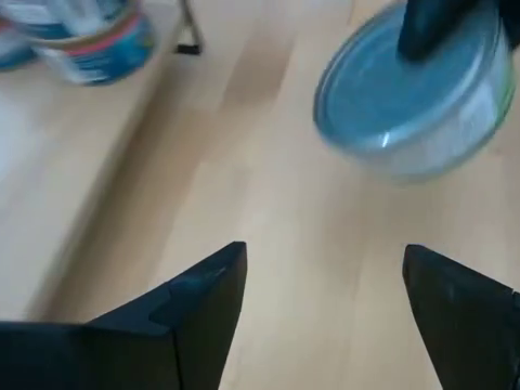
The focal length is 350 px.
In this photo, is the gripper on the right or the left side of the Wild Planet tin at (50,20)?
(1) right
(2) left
1

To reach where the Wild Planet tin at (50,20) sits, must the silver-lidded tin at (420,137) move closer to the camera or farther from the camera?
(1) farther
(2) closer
1

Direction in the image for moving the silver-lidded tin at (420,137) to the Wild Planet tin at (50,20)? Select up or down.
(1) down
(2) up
2

